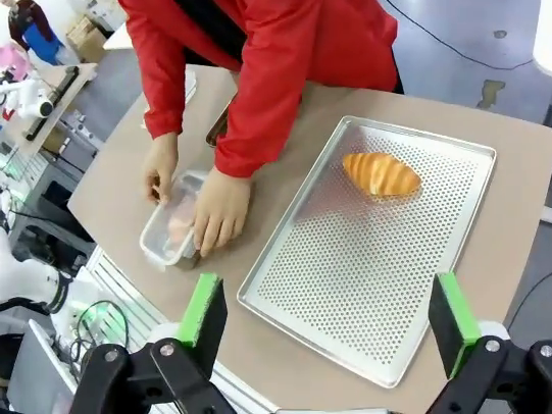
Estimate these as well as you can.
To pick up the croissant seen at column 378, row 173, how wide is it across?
Probably around 0.068 m.
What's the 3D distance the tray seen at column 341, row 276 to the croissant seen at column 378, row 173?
approx 0.174 m
